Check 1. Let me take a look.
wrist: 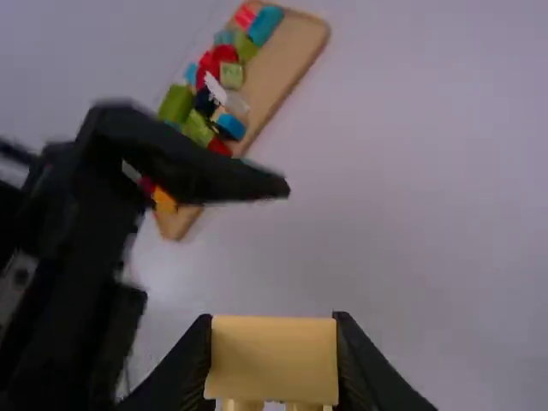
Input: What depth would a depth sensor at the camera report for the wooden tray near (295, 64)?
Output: 0.444 metres.
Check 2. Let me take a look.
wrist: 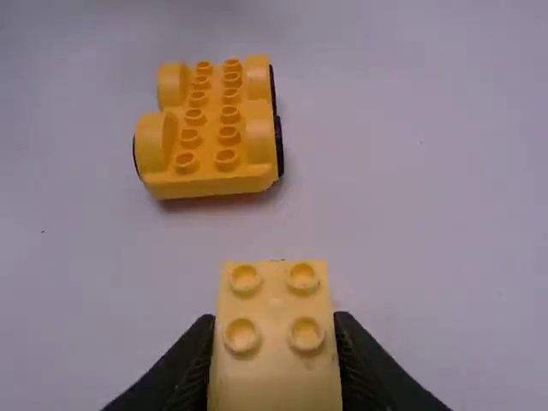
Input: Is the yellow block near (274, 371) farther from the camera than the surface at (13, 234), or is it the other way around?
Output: The surface at (13, 234).
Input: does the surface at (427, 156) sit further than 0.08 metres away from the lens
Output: Yes.
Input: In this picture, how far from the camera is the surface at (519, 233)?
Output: 0.128 metres.
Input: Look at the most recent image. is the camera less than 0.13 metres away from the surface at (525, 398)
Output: Yes.
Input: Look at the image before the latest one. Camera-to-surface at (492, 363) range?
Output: 0.213 metres.
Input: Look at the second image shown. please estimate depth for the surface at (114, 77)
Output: 0.234 metres.
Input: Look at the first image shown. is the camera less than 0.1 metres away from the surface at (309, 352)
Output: Yes.
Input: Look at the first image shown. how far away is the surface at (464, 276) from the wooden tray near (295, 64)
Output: 0.334 metres.
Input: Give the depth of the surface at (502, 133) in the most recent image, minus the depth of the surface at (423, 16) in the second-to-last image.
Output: -0.170 metres.
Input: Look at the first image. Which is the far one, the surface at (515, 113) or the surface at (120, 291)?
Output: The surface at (515, 113).
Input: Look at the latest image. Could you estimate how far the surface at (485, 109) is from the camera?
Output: 0.183 metres.
